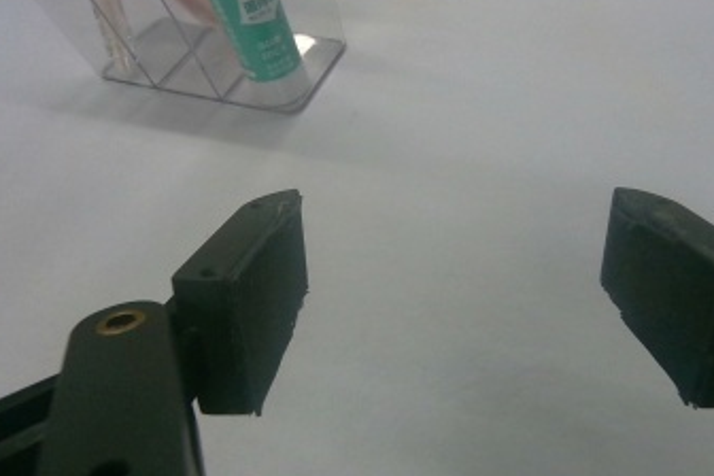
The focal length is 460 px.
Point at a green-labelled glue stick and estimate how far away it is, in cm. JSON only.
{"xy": [268, 35], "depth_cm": 18.9}
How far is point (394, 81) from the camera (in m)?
0.225
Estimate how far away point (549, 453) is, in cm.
12.9
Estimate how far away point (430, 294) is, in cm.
15.9
